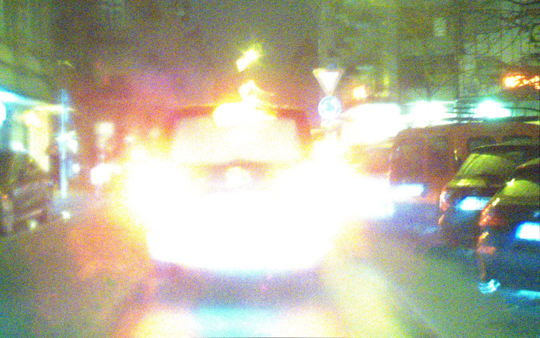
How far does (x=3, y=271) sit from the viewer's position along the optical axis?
11582 millimetres

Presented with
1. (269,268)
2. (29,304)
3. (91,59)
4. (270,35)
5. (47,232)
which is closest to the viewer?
(29,304)

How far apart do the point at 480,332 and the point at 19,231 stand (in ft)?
33.5

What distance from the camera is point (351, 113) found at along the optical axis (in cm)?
2656

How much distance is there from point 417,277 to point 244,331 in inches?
145

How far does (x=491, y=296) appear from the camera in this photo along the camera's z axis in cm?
817

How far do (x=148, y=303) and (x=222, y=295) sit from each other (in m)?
0.76

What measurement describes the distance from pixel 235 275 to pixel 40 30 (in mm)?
28781

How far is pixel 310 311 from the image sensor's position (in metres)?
9.11

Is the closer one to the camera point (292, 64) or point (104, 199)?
point (292, 64)

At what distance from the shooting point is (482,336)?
25.4ft

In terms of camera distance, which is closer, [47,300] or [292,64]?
[47,300]

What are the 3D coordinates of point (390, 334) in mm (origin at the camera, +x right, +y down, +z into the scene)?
(1015, 1385, 7970)

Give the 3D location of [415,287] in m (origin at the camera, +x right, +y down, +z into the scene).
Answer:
(1.63, 1.34, 10.65)

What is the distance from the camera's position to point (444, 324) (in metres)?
8.34

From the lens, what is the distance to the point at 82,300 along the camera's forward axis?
9.64 meters

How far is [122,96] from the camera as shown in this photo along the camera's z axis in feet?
198

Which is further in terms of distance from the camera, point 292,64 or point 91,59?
point 91,59

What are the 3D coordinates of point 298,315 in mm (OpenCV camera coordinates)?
(278, 1384, 8944)

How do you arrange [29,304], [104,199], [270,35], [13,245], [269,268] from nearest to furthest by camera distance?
[29,304] < [269,268] < [13,245] < [270,35] < [104,199]

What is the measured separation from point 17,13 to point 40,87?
12.5ft

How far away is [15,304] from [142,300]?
1229 mm

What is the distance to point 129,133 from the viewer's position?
203ft
